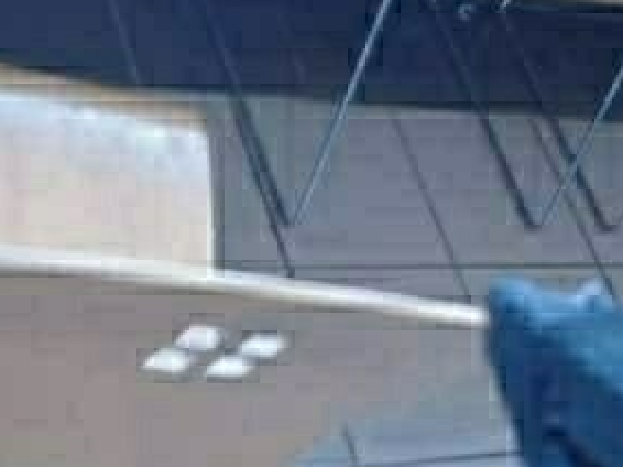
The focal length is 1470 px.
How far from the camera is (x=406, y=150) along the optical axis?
6.446 feet

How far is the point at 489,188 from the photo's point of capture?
200.1 cm

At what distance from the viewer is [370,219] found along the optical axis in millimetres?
1850

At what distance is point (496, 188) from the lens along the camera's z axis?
2.008m
